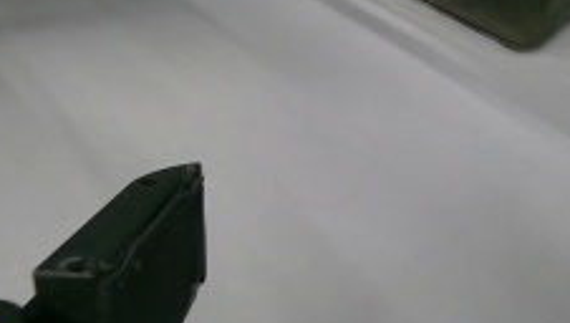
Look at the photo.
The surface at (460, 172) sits 183 mm from the camera.
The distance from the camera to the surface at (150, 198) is 83 mm.
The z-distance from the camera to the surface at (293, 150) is 204 mm.
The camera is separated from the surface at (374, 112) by 209 mm.
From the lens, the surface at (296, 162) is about 200 mm away.
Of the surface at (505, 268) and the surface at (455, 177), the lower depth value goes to the surface at (505, 268).
